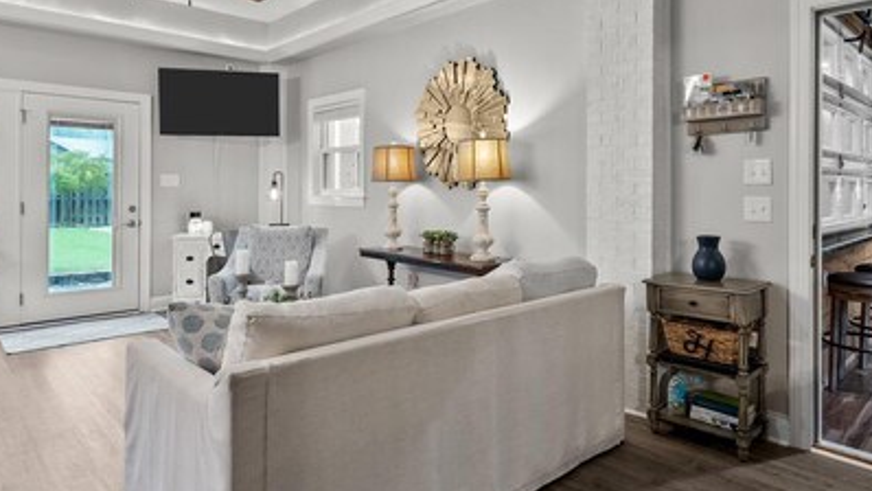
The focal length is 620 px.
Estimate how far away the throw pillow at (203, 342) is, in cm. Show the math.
Opposite edges: (208, 302), (208, 372)
Physical span ≈ 22.6 cm
Span in pixels = 372 - 302 = 70 px
Depth = focal length * physical span / span in pixels = 620 * 22.6 / 70 = 200.2 cm
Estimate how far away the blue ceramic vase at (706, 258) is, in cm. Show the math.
Opposite edges: (708, 234), (708, 282)
Physical span ≈ 23.6 cm
Span in pixels = 282 - 234 = 48 px
Depth = focal length * physical span / span in pixels = 620 * 23.6 / 48 = 304.8 cm
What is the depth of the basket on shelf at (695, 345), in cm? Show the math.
Opposite edges: (662, 336), (739, 348)
Physical span ≈ 37.0 cm
Span in pixels = sqrt((739 - 662)^2 + (348 - 336)^2) = 78 px
Depth = focal length * physical span / span in pixels = 620 * 37.0 / 78 = 294.1 cm
